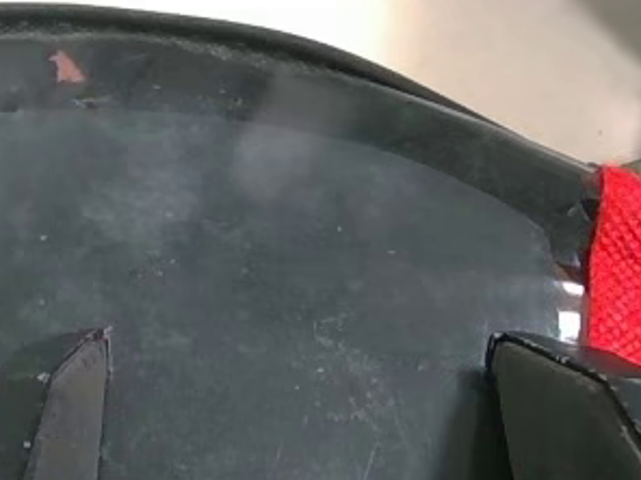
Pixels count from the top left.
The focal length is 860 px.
i need the depth for point 74,204
In centimetres, please. Leave out the unit.
12.7

camera to point 213,219 distance pls
In centimetres, please. Leave out the unit.
12.7

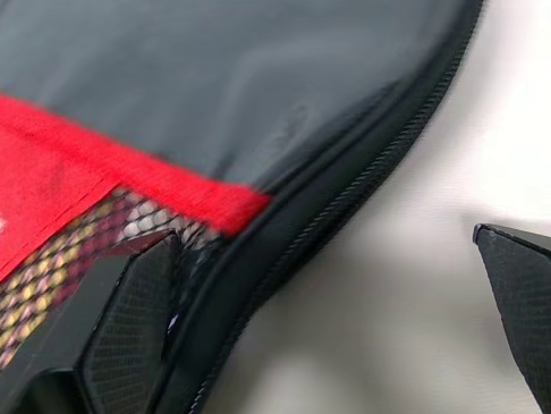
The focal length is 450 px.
i need the depth for point 349,126
In centimetres, please. Leave out the unit.
10.2

camera to point 203,84 distance pls
In centimetres, please. Leave out the unit.
12.2

